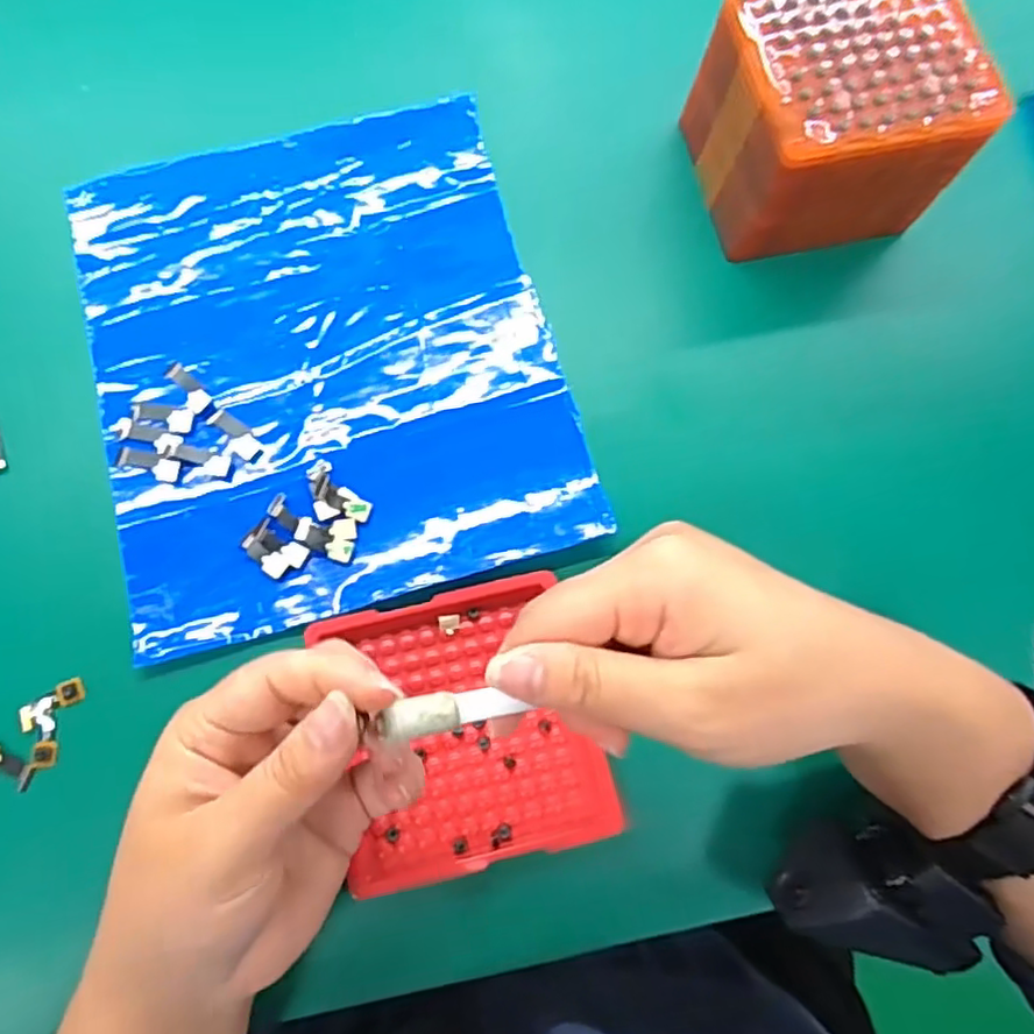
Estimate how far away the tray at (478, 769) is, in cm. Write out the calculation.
Edge pixels: (347, 880), (626, 816)
Physical size ≈ 10.8 cm
Size in the image = √((626 - 347)² + (880 - 816)²) = 286 px
Focal length ≈ 750 px
Distance from the camera = focal length × physical size / size in the image = 750 × 10.8 / 286 = 28.3 cm
